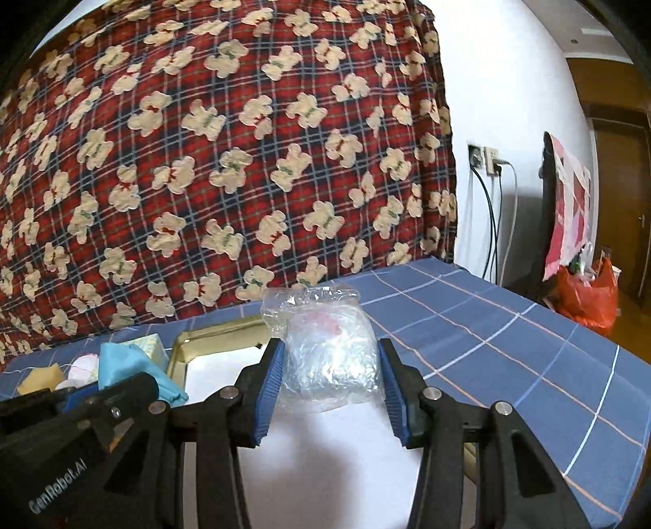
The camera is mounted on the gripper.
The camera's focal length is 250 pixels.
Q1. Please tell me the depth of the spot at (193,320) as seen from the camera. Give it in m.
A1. 0.389

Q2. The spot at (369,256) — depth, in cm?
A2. 51.9

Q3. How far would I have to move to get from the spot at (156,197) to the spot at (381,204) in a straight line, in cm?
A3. 41.7

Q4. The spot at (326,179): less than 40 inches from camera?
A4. Yep

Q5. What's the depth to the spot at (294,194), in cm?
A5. 41.8

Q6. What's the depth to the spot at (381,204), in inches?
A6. 19.1

